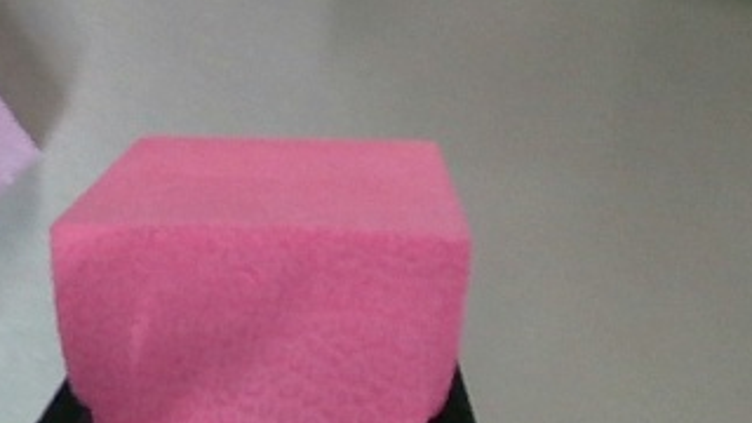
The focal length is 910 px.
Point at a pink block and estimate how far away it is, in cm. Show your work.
Pixel: (262, 290)
Edge pixels: (68, 373), (446, 381)
Apparent span = √((446 − 68)² + (381 − 373)²) = 378 px
Physical span ≈ 5.5 cm
Distance = focal length × physical span / apparent span = 910 × 5.5 / 378 = 13.2 cm
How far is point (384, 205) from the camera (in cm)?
14.0
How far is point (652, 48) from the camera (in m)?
0.347
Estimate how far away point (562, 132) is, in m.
0.350
